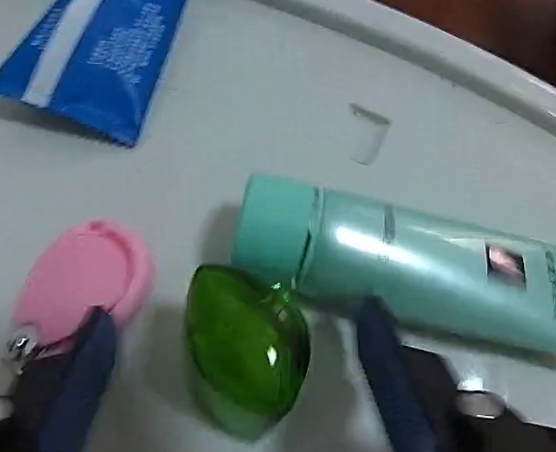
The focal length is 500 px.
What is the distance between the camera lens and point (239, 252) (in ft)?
0.398

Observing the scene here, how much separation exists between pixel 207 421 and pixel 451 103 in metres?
0.152

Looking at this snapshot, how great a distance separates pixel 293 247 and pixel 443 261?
0.040 m

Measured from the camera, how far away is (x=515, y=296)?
0.125m

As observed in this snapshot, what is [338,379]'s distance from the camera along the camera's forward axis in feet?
0.426

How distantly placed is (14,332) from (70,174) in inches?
2.23

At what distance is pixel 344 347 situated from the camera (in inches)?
5.31

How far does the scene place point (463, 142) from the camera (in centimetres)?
18.1

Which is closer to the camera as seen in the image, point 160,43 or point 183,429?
point 183,429

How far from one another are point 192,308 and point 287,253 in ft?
0.102

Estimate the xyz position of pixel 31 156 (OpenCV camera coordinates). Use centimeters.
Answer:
(-8.4, -2.3, 15.3)

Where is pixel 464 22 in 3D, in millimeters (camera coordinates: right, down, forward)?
(414, -431, 956)

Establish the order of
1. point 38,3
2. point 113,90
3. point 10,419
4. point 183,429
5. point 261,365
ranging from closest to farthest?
point 10,419 → point 261,365 → point 183,429 → point 113,90 → point 38,3

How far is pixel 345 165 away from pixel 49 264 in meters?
0.100

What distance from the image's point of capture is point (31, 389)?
0.251 ft

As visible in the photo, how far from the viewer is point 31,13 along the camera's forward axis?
0.623ft

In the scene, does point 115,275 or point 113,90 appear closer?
point 115,275

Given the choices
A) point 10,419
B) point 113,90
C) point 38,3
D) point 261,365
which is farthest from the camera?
point 38,3

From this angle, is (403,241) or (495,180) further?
(495,180)

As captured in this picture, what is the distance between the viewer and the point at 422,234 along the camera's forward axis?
12.7 centimetres

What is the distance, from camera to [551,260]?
0.136 m

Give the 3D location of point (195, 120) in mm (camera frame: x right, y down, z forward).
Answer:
(-29, -37, 170)

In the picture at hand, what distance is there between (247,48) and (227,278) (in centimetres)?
12.5
